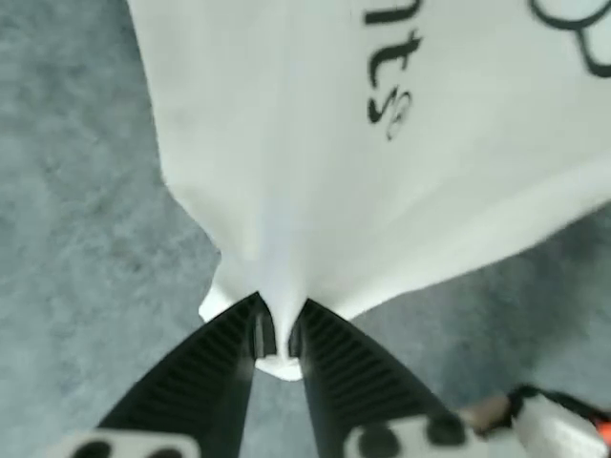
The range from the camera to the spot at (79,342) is 6.8 in.
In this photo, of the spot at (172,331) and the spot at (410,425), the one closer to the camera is the spot at (410,425).
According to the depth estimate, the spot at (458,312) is 7.4 in from the camera.
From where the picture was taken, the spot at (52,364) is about 7.0 in away.
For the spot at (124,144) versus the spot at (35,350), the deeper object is the spot at (35,350).
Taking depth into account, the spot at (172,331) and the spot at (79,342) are 1.4 in apart.
